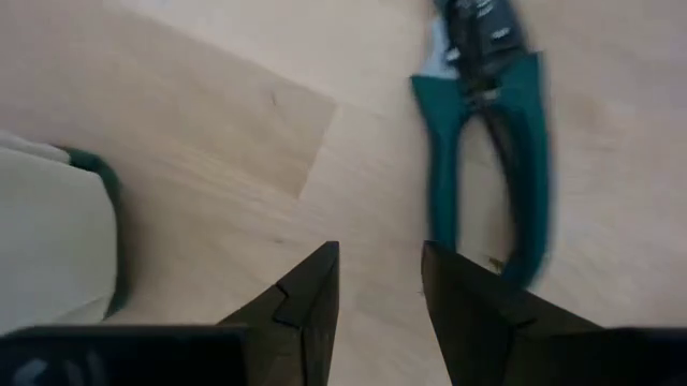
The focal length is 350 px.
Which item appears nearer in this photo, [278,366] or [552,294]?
[278,366]

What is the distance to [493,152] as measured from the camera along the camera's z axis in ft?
0.51

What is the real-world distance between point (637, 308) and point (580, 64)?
0.359 feet

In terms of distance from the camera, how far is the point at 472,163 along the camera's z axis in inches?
6.14

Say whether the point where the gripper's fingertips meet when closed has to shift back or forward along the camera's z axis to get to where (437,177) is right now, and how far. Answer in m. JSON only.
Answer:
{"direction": "forward", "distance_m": 0.038}

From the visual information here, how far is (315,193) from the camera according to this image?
0.553 feet

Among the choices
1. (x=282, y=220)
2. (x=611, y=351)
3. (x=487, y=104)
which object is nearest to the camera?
(x=611, y=351)

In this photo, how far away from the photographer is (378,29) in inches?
6.18

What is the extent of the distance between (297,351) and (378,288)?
118 millimetres

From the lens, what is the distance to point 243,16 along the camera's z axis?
166 millimetres

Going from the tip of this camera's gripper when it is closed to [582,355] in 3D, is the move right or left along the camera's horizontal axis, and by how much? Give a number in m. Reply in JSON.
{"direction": "right", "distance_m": 0.019}

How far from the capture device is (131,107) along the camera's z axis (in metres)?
0.18

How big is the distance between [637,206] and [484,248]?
6.6 cm

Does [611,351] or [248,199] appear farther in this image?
[248,199]

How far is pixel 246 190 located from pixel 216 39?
76mm

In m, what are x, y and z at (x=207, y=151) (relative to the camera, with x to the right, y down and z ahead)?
(-0.070, -0.022, 0.175)

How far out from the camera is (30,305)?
0.12 meters

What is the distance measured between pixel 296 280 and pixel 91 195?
131mm

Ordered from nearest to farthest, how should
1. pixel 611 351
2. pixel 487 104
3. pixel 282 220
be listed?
1. pixel 611 351
2. pixel 487 104
3. pixel 282 220

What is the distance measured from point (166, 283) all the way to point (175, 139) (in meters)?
0.08

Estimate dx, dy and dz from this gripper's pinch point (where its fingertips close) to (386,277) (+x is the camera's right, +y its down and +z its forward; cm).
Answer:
(1.0, 2.1, 5.8)

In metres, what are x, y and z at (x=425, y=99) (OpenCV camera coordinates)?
(0.034, -0.041, 0.146)

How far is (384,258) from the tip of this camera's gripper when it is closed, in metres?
0.06

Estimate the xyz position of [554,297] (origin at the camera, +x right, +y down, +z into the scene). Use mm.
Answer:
(95, 47, 156)

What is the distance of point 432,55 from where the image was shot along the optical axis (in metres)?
0.15

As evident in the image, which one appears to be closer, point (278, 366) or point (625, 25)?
point (278, 366)

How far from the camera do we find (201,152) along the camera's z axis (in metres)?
0.18
